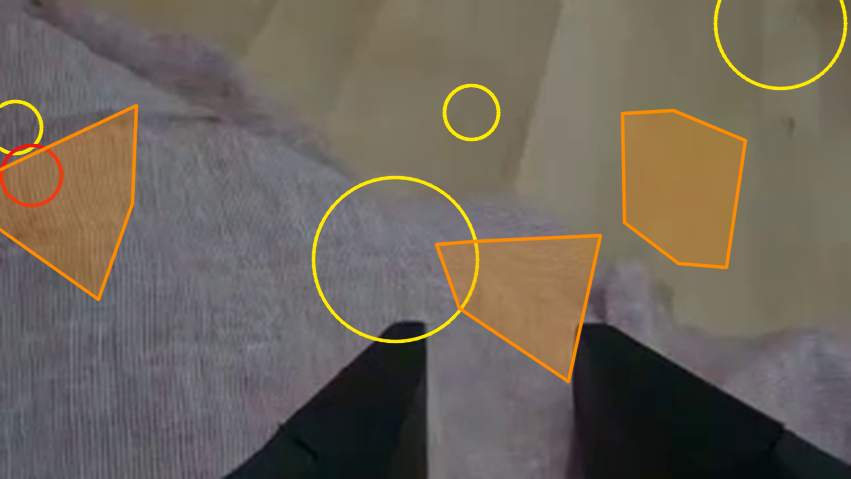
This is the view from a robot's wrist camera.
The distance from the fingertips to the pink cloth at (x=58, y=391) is 96 millimeters.
